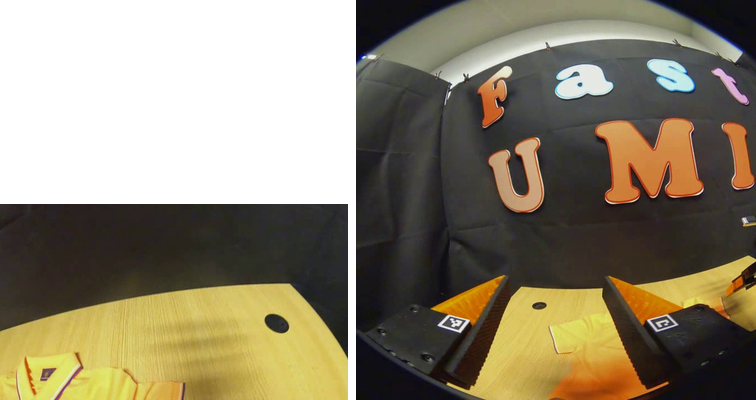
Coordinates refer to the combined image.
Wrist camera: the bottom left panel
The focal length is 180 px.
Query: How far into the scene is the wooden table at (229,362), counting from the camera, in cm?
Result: 25.1
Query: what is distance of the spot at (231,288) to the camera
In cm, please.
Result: 41.6
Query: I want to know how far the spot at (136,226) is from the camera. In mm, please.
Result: 272
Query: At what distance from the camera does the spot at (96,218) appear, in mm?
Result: 244
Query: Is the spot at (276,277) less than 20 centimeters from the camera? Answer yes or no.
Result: No
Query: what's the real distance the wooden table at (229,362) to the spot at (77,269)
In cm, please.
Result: 33.7
